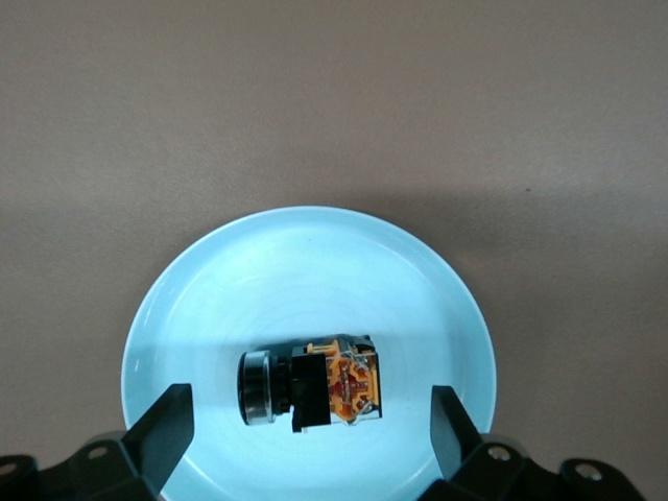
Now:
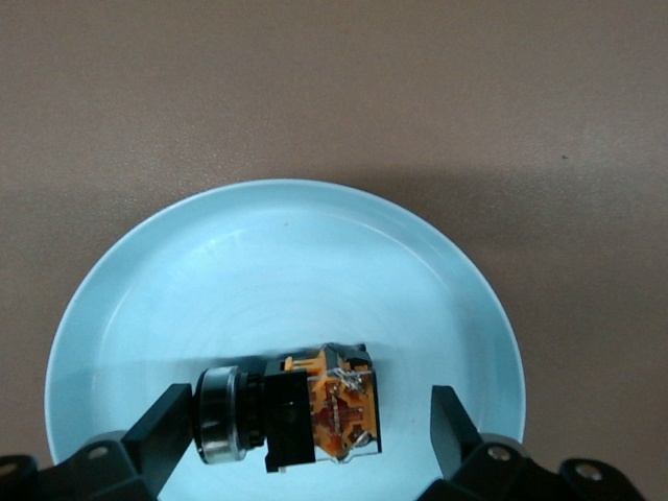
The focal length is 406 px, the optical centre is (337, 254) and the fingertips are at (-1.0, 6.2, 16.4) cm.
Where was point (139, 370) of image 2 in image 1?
[191, 352]
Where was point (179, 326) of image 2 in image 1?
[223, 318]
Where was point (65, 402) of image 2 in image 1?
[135, 376]
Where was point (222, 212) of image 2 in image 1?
[261, 230]
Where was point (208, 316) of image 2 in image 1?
[247, 311]
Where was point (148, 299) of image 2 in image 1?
[200, 297]
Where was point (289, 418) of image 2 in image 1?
[298, 393]
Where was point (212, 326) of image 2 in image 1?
[250, 318]
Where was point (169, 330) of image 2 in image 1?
[216, 321]
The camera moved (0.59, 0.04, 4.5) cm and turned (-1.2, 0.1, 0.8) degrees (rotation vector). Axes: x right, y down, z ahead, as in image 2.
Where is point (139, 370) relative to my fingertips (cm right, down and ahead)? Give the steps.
In image 1: (191, 352)
Lens distortion: small
With the camera's turn undone = (191, 352) rotated by (1.2, -0.1, -0.8) degrees = (192, 345)
Parallax in x = 192 - 139 = 53 px
Pixels from centre = 192 - 337 = -145 px
Depth = (focal length · move right - pixels from centre · move ahead) / parallax = (406 · 0.59 - (-145) · 4.5) / 53 = (239.54 - (-652.5)) / 53 = 892.04 / 53 = 16.8 cm
Right of the camera = (x - centre x) · depth / focal length = (139 - 337) · 16.8 / 406 = -8.2 cm
Down from the camera = (y - centre y) · depth / focal length = (370 - 254) · 16.8 / 406 = 4.8 cm
From the fingertips = (right, down, depth) - fingertips = (-8.2, 4.8, 16.8) - (-1.0, 6.2, 16.4) = (-7.2, -1.4, 0.4) cm
Would the fingertips close on that exact spot? no
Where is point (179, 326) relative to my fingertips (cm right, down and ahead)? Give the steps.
In image 1: (223, 318)
Lens distortion: small
With the camera's turn undone = (223, 318) rotated by (1.2, -0.1, -0.8) degrees = (223, 311)
Parallax in x = 223 - 179 = 44 px
Pixels from centre = 223 - 337 = -114 px
Depth = (focal length · move right - pixels from centre · move ahead) / parallax = (406 · 0.59 - (-114) · 4.5) / 44 = (239.54 - (-513)) / 44 = 752.54 / 44 = 17.1 cm
Right of the camera = (x - centre x) · depth / focal length = (179 - 337) · 17.1 / 406 = -6.7 cm
Down from the camera = (y - centre y) · depth / focal length = (326 - 254) · 17.1 / 406 = 3.0 cm
From the fingertips = (right, down, depth) - fingertips = (-6.7, 3.0, 17.1) - (-1.0, 6.2, 16.4) = (-5.7, -3.2, 0.7) cm
Would the fingertips close on that exact spot? no
